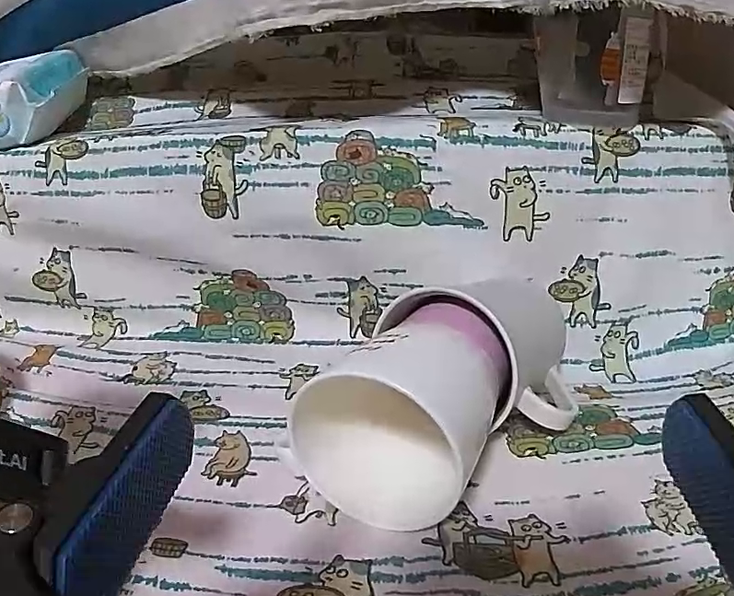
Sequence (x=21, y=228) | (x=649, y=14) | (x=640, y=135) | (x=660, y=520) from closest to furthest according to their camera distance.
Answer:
(x=660, y=520)
(x=649, y=14)
(x=640, y=135)
(x=21, y=228)

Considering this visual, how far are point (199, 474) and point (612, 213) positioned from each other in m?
0.315

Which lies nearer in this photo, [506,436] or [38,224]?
[506,436]

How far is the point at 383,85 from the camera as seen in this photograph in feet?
1.487

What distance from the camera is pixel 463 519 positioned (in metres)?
0.239

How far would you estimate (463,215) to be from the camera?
0.371m

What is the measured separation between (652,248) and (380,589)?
308 millimetres

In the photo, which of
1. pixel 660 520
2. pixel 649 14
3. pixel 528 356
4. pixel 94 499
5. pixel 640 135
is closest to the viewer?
pixel 94 499

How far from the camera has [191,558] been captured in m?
0.219

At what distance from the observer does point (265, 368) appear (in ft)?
1.233

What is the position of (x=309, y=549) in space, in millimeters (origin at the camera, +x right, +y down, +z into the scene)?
(-26, 109, 227)

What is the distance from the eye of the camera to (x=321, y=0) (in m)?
0.302

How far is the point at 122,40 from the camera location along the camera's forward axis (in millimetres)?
398

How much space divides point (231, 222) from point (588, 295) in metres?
0.256

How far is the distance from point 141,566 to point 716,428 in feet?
0.736

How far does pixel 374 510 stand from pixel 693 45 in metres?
0.446

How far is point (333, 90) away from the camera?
45.7 centimetres

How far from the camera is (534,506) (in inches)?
9.65

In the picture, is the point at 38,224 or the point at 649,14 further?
the point at 38,224

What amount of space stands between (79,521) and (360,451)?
19.3 cm

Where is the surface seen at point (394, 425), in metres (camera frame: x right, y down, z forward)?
(0.012, 0.061, 0.266)

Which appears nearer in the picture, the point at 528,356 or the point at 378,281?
the point at 528,356

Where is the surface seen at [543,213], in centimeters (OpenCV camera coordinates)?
(12.0, -5.7, 36.9)
